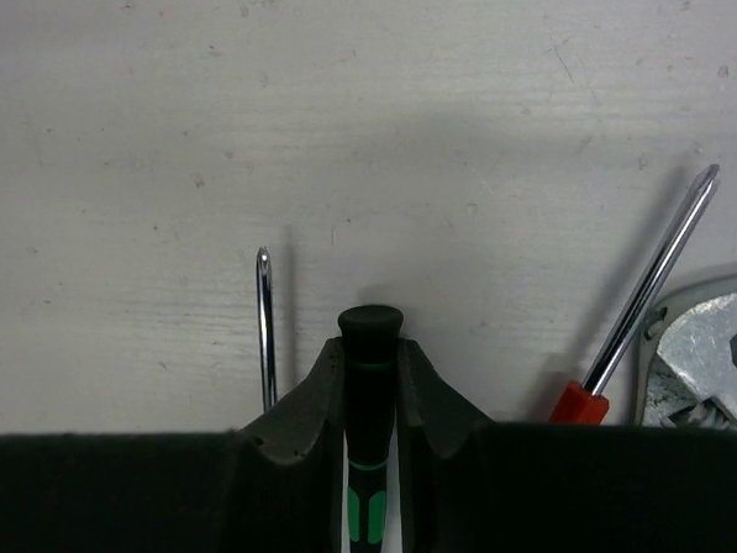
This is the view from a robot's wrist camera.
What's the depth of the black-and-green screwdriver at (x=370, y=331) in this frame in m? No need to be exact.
0.14
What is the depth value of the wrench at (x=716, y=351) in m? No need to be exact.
0.14
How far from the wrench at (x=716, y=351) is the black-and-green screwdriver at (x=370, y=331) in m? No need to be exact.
0.10
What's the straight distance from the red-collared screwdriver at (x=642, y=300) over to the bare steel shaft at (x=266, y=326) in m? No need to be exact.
0.11
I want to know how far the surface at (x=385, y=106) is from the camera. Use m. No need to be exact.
0.14
